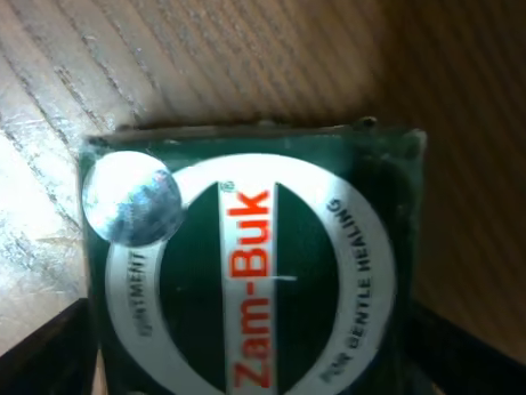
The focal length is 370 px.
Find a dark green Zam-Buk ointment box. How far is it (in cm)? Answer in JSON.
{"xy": [251, 219], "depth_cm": 6.7}
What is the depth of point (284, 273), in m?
0.07
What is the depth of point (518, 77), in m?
0.09
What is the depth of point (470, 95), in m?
0.09
